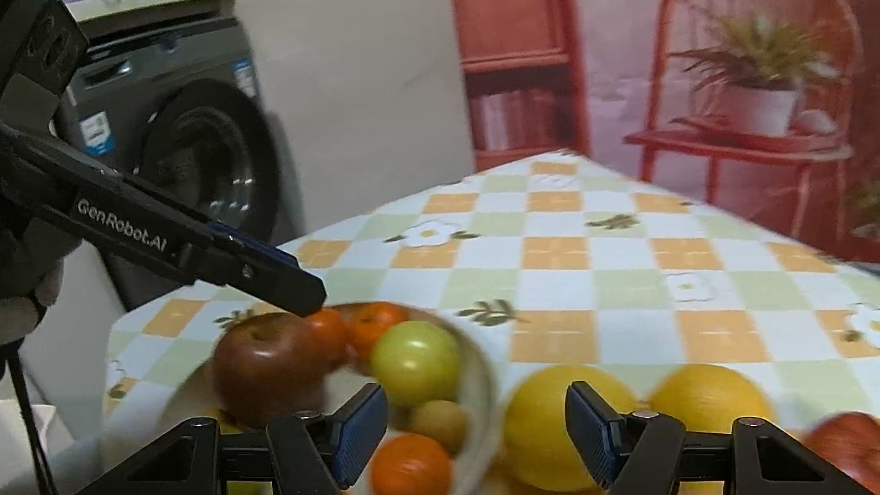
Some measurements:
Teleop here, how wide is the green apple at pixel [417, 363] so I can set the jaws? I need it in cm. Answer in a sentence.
To fit around the green apple at pixel [417, 363], the fingers should spread 4.5 centimeters.
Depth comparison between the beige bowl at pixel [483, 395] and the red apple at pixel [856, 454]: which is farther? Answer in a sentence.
Looking at the beige bowl at pixel [483, 395] and the red apple at pixel [856, 454], the one further back is the beige bowl.
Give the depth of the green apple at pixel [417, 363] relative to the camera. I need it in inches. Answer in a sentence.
From where the picture was taken, the green apple at pixel [417, 363] is about 9.1 inches away.
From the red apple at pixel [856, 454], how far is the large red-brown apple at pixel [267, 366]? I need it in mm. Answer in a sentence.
A string stretched from the red apple at pixel [856, 454] to the large red-brown apple at pixel [267, 366] would measure 260 millimeters.
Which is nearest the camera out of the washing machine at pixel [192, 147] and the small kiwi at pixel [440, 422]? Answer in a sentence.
In this photo, of the washing machine at pixel [192, 147] and the small kiwi at pixel [440, 422], the one closer to the camera is the small kiwi.
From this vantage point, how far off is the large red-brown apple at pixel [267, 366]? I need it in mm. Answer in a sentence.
The camera is separated from the large red-brown apple at pixel [267, 366] by 221 millimeters.
